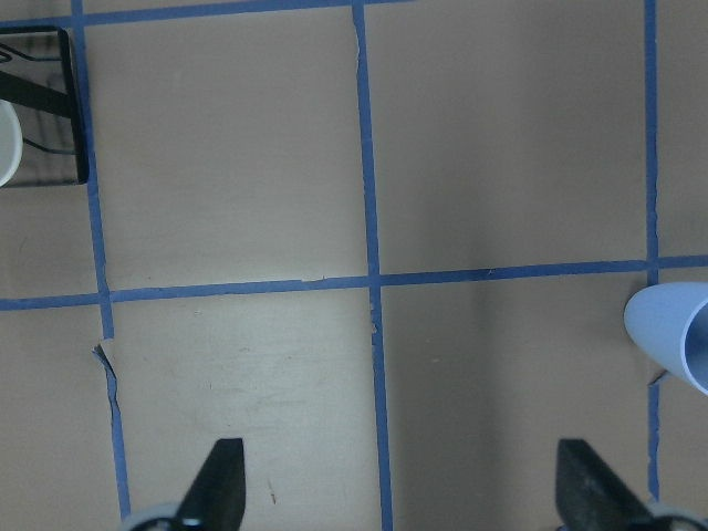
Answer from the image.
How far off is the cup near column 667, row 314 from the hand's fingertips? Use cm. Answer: Roughly 30.1 centimetres.
